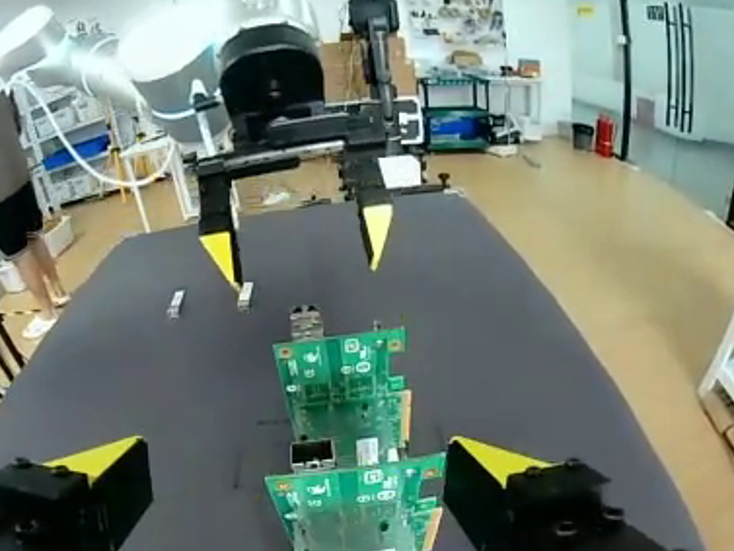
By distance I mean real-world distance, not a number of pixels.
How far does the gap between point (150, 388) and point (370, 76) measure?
2446 mm

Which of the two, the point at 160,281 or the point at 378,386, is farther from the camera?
the point at 160,281

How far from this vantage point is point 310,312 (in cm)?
19.4

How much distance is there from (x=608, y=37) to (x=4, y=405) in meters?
4.99

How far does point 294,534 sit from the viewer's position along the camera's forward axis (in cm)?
15.1

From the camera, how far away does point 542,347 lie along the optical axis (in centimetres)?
38.6

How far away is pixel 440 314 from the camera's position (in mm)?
450

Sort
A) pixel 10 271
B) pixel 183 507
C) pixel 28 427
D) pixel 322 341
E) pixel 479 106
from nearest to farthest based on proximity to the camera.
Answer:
pixel 322 341, pixel 183 507, pixel 28 427, pixel 10 271, pixel 479 106

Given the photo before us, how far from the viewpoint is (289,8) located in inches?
10.95

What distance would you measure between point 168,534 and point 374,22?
2535 millimetres

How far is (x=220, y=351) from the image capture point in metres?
0.42

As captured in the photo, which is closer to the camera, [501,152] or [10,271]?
[10,271]

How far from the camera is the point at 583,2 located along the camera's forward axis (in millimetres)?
3321

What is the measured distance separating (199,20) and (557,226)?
7.899ft

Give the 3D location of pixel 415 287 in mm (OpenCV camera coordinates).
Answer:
(59, 14, 501)

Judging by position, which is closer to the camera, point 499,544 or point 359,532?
point 499,544

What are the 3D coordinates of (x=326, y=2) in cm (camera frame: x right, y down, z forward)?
(-30.4, -266.2, 335.4)

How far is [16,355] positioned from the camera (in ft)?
3.83

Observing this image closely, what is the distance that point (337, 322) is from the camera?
44.9cm

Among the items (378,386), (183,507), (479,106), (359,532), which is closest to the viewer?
(359,532)

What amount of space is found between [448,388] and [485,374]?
3.9 centimetres

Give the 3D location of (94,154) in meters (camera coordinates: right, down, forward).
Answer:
(-2.762, -1.316, 3.449)

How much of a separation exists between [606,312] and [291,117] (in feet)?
5.75
